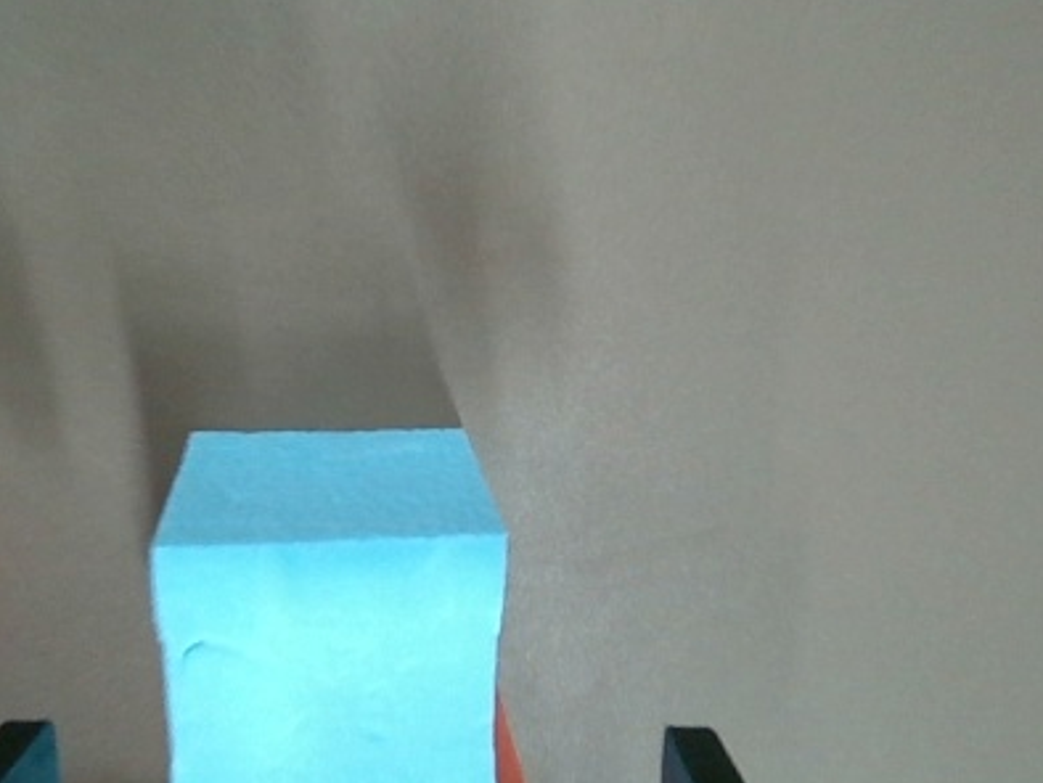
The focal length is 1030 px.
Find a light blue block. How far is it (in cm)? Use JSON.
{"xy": [329, 564], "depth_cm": 14.1}
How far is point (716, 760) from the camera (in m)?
0.138
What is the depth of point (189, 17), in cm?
19.9
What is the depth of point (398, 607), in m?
0.143
